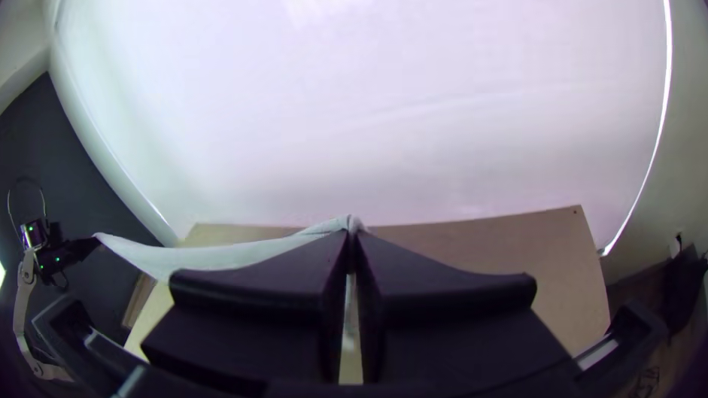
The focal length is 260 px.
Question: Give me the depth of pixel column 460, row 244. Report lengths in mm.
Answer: 452 mm

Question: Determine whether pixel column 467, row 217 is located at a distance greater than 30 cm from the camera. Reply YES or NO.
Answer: YES

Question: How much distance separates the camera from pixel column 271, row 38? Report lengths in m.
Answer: 0.351 m

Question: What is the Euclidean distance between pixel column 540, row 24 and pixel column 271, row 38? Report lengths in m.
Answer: 0.428 m

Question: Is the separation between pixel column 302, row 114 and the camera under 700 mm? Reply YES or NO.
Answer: YES

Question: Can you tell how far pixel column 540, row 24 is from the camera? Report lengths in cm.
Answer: 23.3 cm

